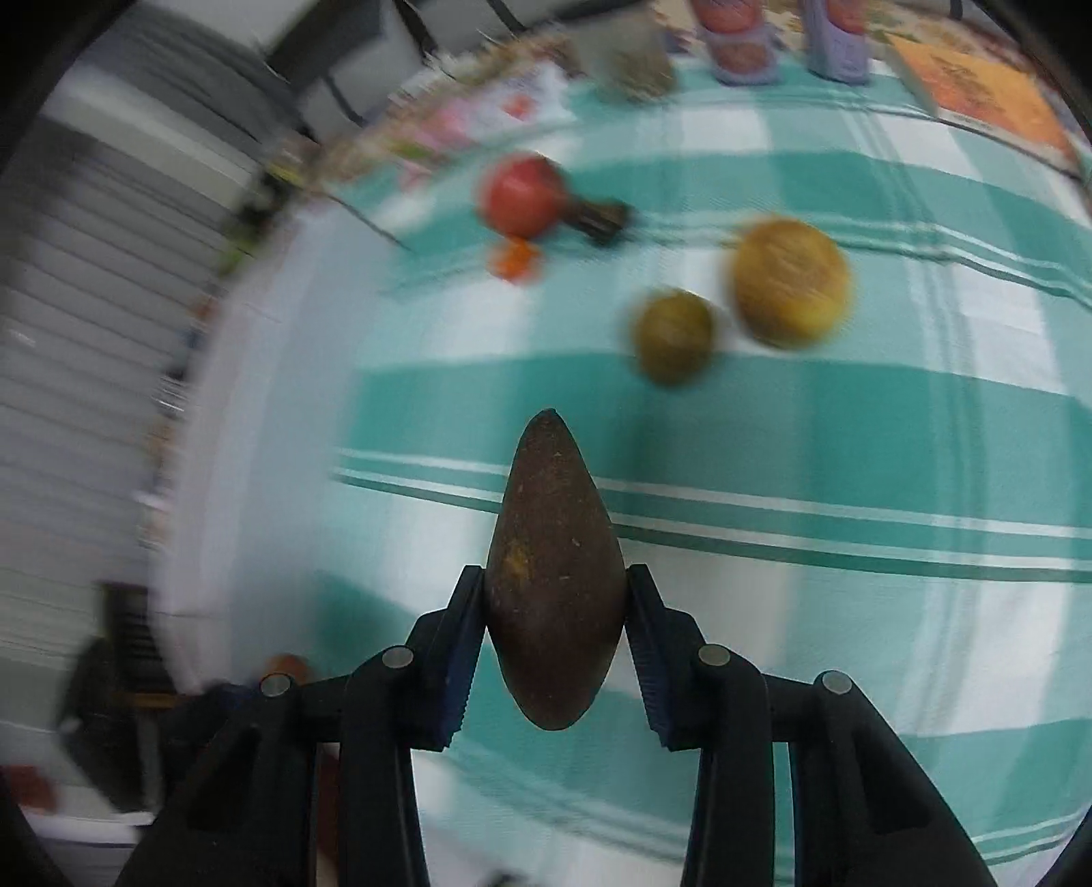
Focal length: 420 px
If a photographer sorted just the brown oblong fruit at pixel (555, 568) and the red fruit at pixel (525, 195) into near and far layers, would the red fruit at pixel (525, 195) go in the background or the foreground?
the background

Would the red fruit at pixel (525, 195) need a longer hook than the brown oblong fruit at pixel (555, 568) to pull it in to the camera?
yes

